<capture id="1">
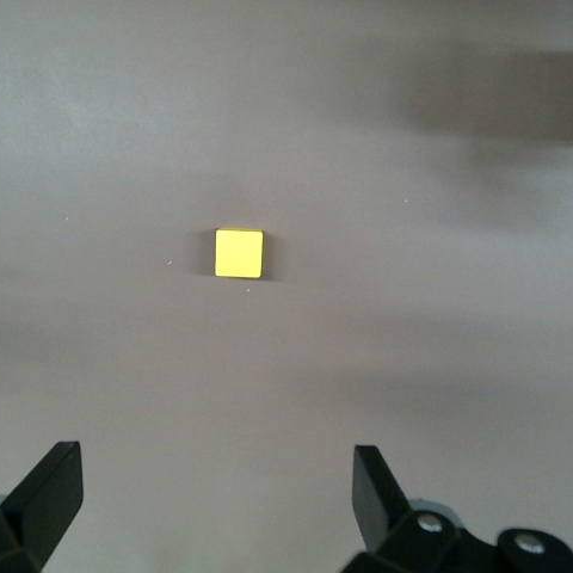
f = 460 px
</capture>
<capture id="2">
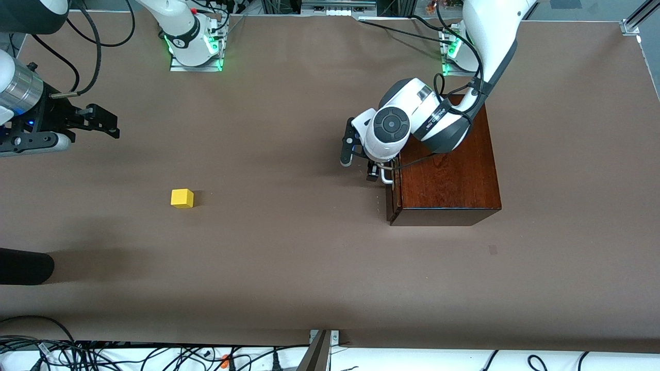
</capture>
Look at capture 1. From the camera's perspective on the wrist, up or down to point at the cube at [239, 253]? Up
